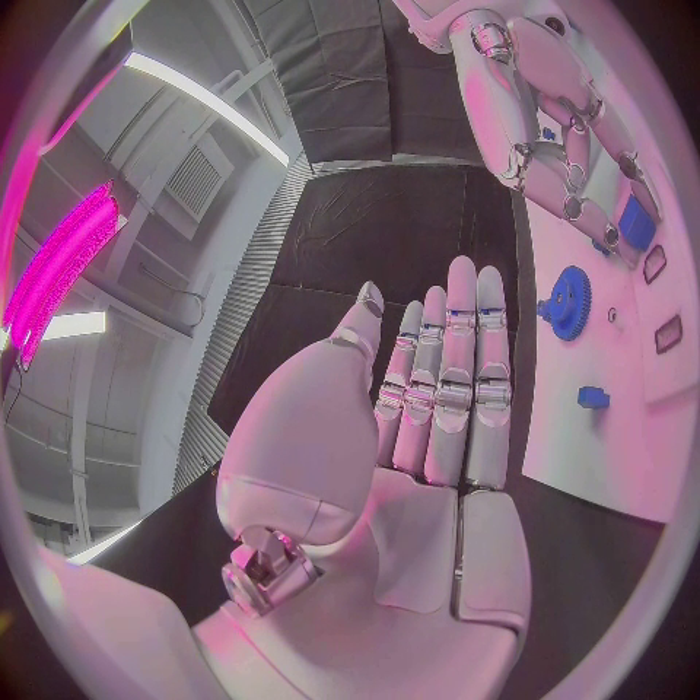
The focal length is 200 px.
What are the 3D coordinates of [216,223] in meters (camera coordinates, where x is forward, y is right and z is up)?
(1.559, -1.380, 1.044)

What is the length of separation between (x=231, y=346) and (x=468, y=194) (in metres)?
1.50

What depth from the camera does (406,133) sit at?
2.805 feet

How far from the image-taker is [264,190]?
1443 mm

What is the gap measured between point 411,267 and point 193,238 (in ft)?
6.43

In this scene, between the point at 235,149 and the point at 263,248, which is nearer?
the point at 263,248

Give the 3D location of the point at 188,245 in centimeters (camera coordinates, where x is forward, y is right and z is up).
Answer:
(138.2, -154.9, 81.0)

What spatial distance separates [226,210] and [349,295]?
1766 mm

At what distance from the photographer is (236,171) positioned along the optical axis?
1578mm

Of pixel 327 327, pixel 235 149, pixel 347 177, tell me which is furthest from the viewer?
pixel 235 149

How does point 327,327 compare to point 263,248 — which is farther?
point 263,248

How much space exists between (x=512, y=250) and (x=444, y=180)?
18.87 inches

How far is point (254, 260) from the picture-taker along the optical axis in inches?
47.43

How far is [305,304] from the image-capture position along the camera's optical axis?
3.052 ft

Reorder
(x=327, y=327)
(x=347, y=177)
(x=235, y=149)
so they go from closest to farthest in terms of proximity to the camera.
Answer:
1. (x=327, y=327)
2. (x=347, y=177)
3. (x=235, y=149)

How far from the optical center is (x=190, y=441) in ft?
3.31

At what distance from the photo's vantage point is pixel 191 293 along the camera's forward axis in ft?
4.62

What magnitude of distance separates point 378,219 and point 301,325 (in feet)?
1.89

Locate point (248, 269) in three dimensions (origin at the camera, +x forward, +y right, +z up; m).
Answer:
(1.205, -0.719, 0.462)

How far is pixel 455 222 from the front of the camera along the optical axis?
774 mm

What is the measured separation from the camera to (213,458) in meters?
0.91

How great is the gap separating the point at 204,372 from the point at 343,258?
1.08 meters

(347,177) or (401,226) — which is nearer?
(401,226)
